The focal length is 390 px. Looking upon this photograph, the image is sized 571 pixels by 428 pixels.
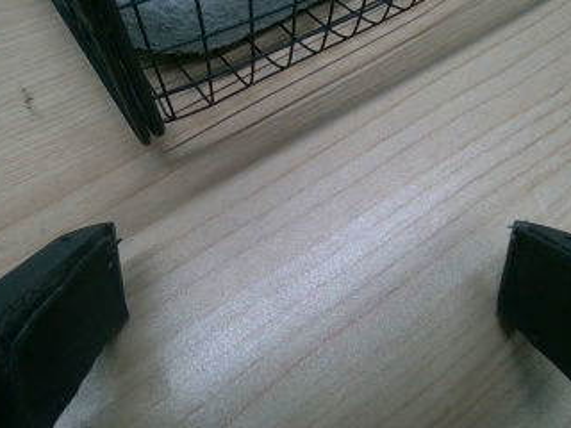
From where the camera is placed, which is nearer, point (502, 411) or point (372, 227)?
point (502, 411)

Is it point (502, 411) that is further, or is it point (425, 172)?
point (425, 172)

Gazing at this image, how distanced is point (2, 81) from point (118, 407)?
0.399 ft

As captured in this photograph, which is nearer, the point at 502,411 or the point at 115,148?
the point at 502,411

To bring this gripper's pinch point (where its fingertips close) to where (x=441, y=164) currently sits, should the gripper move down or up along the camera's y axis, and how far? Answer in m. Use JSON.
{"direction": "up", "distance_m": 0.023}

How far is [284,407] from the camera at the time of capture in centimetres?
9.2

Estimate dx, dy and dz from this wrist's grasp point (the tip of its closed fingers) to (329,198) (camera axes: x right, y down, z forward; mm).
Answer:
(8, -12, 3)

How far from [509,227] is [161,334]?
0.334 feet

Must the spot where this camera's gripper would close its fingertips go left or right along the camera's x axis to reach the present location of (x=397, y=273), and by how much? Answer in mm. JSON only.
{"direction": "right", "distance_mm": 26}

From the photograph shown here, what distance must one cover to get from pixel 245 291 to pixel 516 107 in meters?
0.11

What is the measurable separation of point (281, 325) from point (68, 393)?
0.05 m

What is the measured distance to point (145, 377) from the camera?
0.308ft

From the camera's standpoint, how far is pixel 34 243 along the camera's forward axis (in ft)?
0.35

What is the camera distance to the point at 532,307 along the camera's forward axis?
8.1 centimetres

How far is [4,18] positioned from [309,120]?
0.13 meters

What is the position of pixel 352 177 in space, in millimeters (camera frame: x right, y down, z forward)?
(20, -11, 121)

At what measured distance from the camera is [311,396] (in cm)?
9.3

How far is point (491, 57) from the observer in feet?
0.47

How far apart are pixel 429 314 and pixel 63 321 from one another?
3.35 inches

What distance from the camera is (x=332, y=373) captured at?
96 millimetres

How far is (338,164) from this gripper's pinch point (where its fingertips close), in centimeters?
2.7

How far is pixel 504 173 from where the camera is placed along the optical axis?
122 mm

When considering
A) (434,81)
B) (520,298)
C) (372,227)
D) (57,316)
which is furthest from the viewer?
(434,81)

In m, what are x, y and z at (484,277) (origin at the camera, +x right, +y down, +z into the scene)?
(0.054, 0.017, 0.108)

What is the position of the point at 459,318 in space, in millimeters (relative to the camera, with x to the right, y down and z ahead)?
(45, 27, 102)

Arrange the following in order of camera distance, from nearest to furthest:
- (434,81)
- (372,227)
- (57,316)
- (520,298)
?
1. (57,316)
2. (520,298)
3. (372,227)
4. (434,81)

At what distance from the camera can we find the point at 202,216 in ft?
0.37
